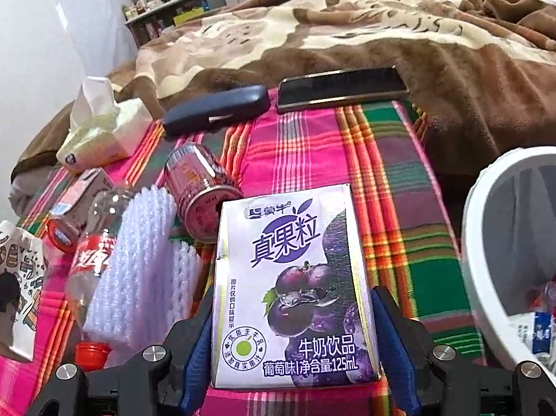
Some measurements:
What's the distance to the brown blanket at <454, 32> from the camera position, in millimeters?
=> 534 mm.
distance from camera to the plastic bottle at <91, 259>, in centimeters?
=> 16.9 cm.
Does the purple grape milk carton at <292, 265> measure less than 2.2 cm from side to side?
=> No.
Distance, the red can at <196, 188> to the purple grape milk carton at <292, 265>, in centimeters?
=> 12.9 cm.
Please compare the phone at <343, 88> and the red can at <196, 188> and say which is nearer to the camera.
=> The red can.
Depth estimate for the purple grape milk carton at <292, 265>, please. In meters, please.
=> 0.098 m.
